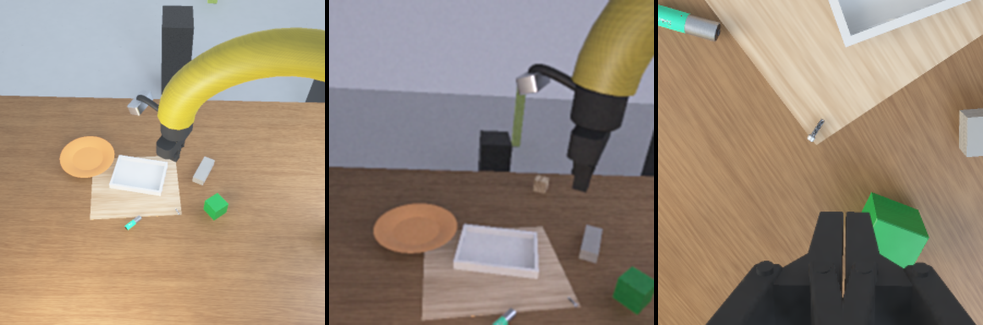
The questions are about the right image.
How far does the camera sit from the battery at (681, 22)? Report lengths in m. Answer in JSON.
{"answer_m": 0.303}

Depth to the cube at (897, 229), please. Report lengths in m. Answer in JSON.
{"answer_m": 0.329}

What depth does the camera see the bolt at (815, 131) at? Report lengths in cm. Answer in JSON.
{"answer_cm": 34.2}

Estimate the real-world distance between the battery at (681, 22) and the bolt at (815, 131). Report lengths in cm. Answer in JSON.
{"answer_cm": 12.6}

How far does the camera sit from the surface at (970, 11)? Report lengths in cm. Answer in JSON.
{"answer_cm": 30.7}

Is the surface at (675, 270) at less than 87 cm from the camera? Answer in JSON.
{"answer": true}

